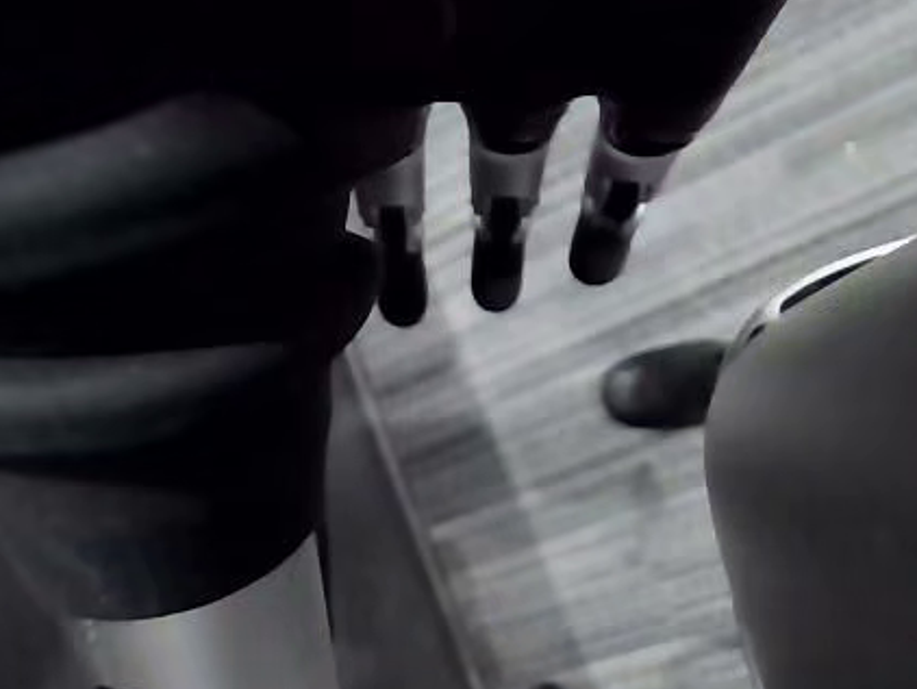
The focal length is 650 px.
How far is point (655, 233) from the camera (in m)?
0.572
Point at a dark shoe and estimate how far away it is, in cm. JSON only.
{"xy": [657, 387], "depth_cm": 55.4}
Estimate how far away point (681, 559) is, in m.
0.564
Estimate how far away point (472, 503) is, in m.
0.607
